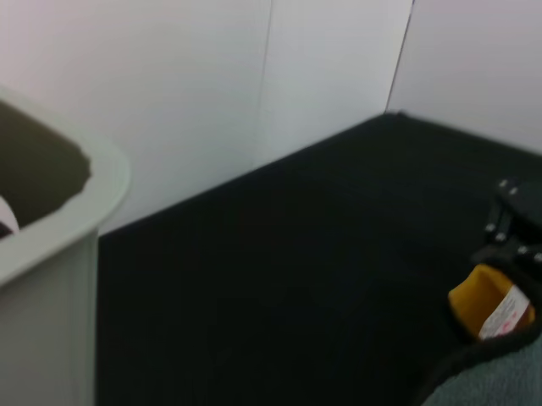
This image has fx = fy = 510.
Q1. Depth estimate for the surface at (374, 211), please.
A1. 59.0 centimeters.

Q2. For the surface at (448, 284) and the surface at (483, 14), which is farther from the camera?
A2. The surface at (483, 14).

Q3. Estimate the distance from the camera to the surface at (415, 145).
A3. 77.9 centimeters.

